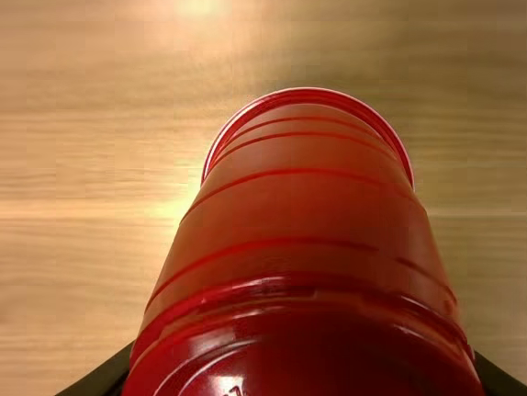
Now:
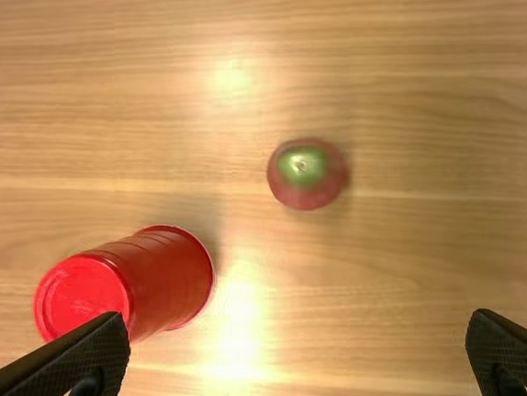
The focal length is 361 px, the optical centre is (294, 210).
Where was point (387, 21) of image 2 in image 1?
out of view
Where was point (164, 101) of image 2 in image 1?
[55, 80]
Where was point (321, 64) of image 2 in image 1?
[305, 7]
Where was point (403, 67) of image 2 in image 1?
[440, 9]
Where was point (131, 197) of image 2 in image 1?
[40, 227]
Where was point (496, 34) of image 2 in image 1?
out of view
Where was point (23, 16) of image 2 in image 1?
out of view
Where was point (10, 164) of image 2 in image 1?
out of view
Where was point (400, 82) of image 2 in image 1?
[434, 36]
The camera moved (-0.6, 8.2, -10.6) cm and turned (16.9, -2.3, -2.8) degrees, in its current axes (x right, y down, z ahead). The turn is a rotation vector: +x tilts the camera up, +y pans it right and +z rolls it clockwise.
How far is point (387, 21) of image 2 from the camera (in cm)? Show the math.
In image 1: out of view, so can't triangulate
Depth by eye ≈ 31.5 cm
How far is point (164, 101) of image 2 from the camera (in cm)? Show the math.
In image 1: (55, 80)
Lens distortion: small
With the camera's turn undone = (55, 80) rotated by (-16.9, 2.3, 2.8) degrees = (93, 183)
Parallax in y = 183 - 101 = 82 px
Pixels from centre = 183 - 210 = -27 px
Depth = (focal length × move down - pixels from centre × move ahead) / parallax = (361 × 8.2 - (-27) × (-10.6)) / 82 = (2960.2 - 286.2) / 82 = 2674 / 82 = 32.6 cm
